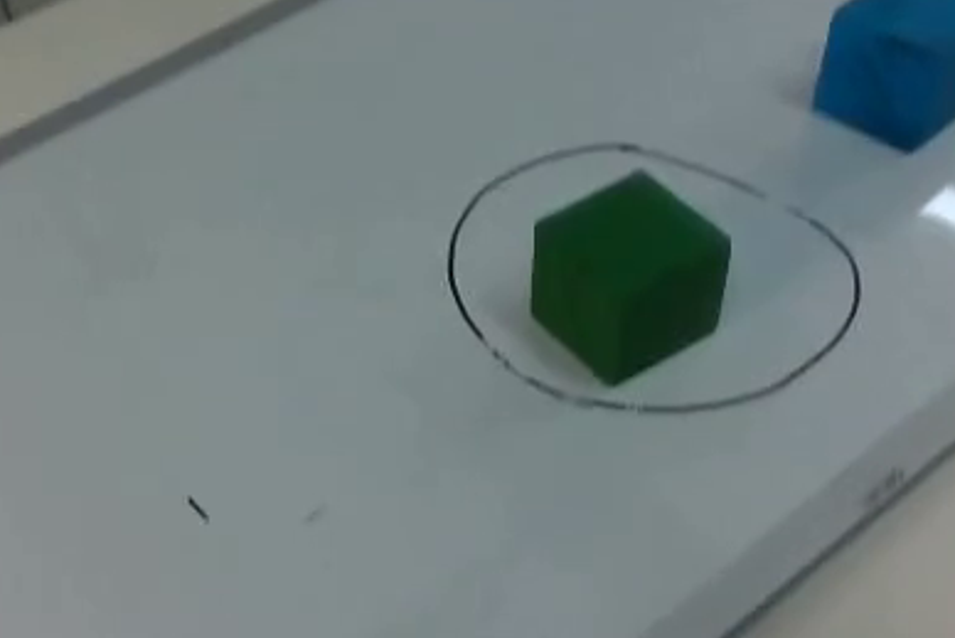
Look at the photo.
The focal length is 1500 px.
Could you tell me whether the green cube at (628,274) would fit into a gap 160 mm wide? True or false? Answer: true
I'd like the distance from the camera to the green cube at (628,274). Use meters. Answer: 0.516
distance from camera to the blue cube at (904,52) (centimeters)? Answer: 60.4
